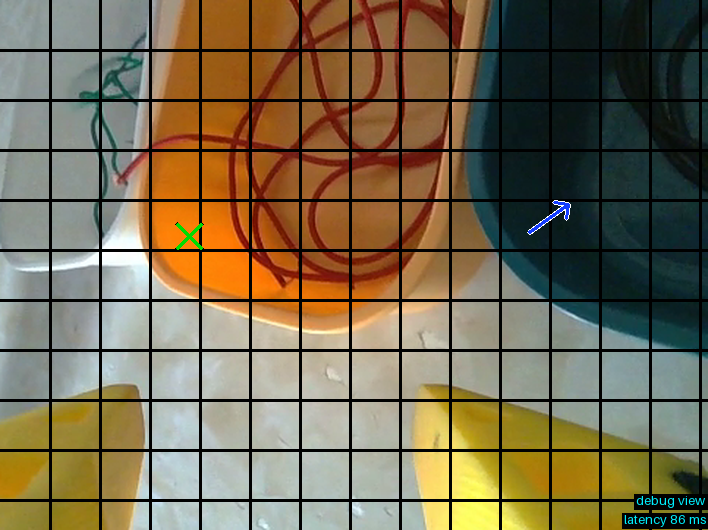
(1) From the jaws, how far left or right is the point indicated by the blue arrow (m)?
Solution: right by 0.101 m
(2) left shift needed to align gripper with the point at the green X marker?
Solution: yep
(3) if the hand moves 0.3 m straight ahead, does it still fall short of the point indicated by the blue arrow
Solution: nope
